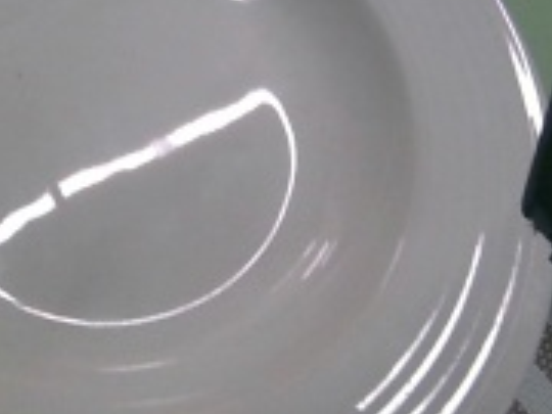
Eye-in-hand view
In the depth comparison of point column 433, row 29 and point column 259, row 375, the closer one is point column 259, row 375.
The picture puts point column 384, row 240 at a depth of 162 mm.
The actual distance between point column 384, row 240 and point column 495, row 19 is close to 68 mm.
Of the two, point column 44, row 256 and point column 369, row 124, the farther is point column 369, row 124.
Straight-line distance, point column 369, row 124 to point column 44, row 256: 89 mm.
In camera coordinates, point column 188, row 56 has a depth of 181 mm.
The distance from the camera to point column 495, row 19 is 182 mm.
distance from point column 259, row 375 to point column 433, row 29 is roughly 100 mm
